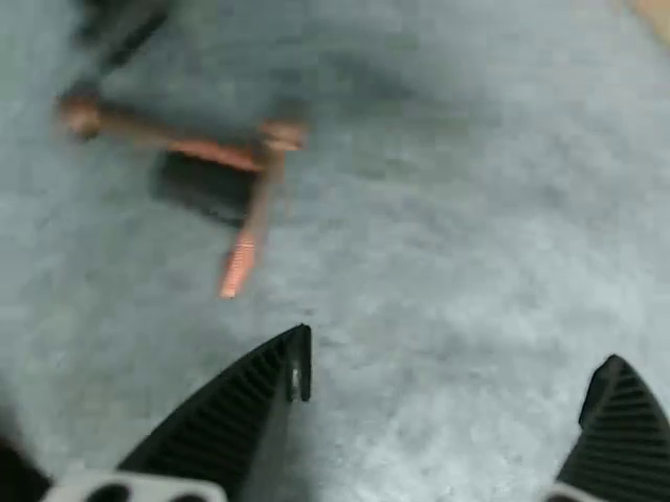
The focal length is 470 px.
Q: How far is point x=404, y=483 from where the picture was taken in cm? Roughly is fine. Answer in JSON.
A: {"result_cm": 20}
Q: Which object lies further away from the lens, point x=585, y=458 or point x=179, y=290? Answer in JSON.
A: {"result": "point x=179, y=290"}
Q: depth of point x=80, y=20
Measure in cm. Roughly is fine. Answer in JSON.
A: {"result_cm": 18}
Q: Let me know the depth of point x=382, y=86. Measure in cm. Roughly is fine. Answer in JSON.
A: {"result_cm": 19}
Q: Kindly provide the distance between point x=80, y=20 and point x=103, y=301. Measure in cm. Roughly is fine. Answer in JSON.
A: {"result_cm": 11}
Q: Determine the distance from point x=179, y=290 to point x=585, y=458. Measure in cm. Roughly is fine. Answer in JSON.
A: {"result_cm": 15}
